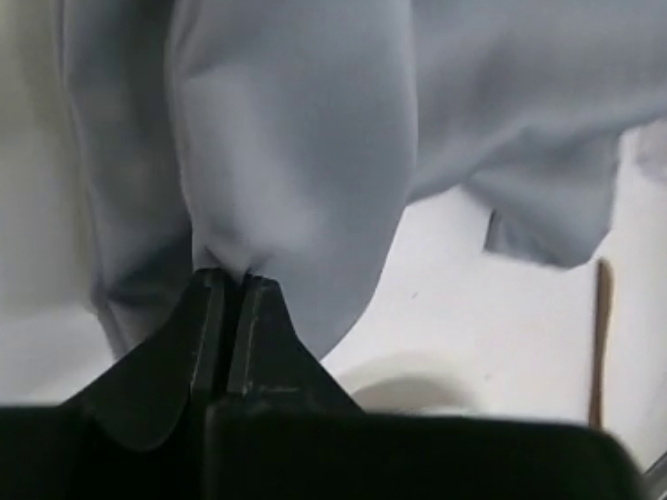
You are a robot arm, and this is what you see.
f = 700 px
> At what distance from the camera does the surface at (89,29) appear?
157 mm
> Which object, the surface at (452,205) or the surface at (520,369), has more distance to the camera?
the surface at (520,369)
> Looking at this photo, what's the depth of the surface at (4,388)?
187 mm
